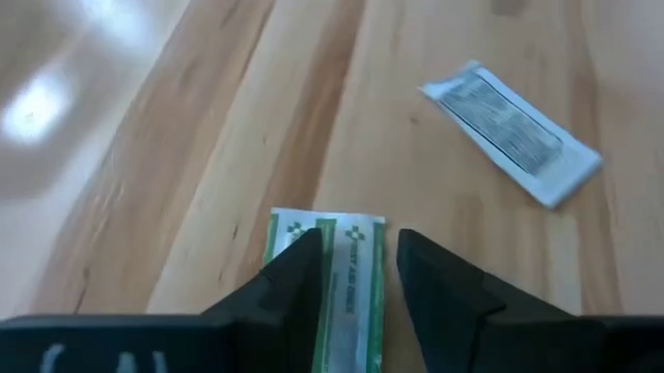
Prompt: Tell me which is smaller in real life, the barcode or the white packet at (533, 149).
Response: barcode

Prompt: Given that the green strip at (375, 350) won't move, must the white packet go left or right to reach it?
Response: left

Prompt: To get the white packet onto the green strip, is the required image direction down or up?
Response: down

Prompt: In the photo, is the barcode further right or further left than the green strip?
Response: right

